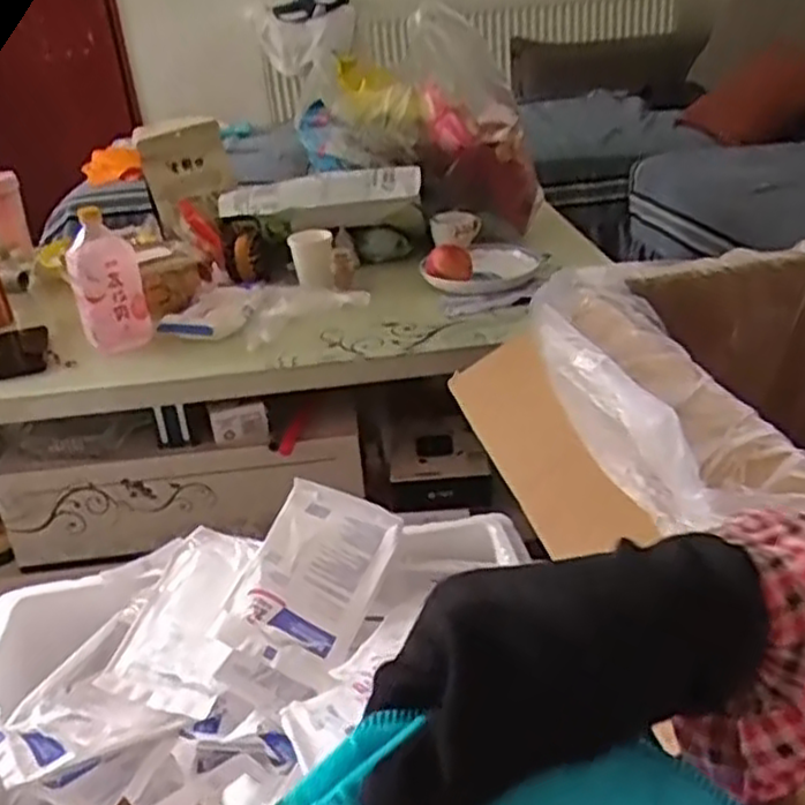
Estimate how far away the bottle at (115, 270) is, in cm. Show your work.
Edges: (87, 207), (123, 351)
Physical span ≈ 21.5 cm
Span in pixels = √((123 − 87)² + (351 − 207)²) = 148 px
Focal length ≈ 820 px
Distance = focal length × physical span ÷ span in pixels = 820 × 21.5 ÷ 148 = 119.1 cm
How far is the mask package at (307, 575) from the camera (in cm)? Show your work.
Edges: (354, 496), (273, 665)
Physical span ≈ 18.1 cm
Span in pixels = √((354 − 273)² + (665 − 496)²) = 187 px
Distance = focal length × physical span ÷ span in pixels = 820 × 18.1 ÷ 187 = 79.4 cm
